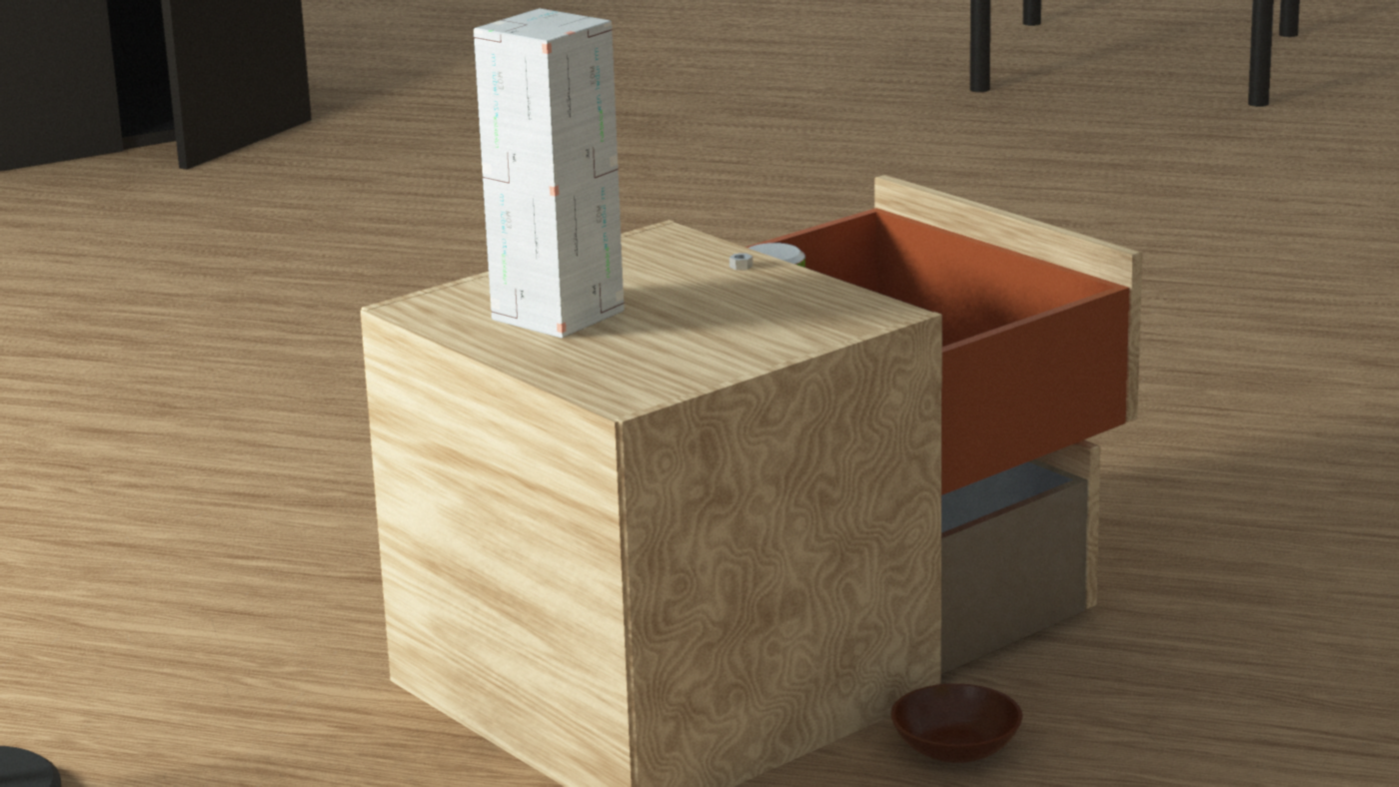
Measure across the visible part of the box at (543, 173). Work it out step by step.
Physical span: about 9.7 cm
Opposite edges: (484, 177), (616, 169)
Span in pixels = sqrt((616 - 484)^2 + (177 - 169)^2) = 132 px
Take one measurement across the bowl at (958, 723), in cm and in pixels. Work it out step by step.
Physical span: about 9.5 cm
Opposite edges: (893, 723), (1020, 723)
Span in pixels = 1020 - 893 = 127 px
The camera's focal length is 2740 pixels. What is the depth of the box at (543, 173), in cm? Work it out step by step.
Depth = focal length * physical span / span in pixels = 2740 * 9.7 / 132 = 201.3 cm
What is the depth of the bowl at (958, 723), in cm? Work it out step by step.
Depth = focal length * physical span / span in pixels = 2740 * 9.5 / 127 = 205.0 cm
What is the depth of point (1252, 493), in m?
2.483
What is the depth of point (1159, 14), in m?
4.146
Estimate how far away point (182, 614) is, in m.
2.318
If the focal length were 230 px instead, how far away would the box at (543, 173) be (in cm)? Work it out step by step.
Depth = focal length * physical span / span in pixels = 230 * 9.7 / 132 = 16.9 cm
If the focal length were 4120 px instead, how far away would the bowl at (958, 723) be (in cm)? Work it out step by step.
Depth = focal length * physical span / span in pixels = 4120 * 9.5 / 127 = 308.2 cm
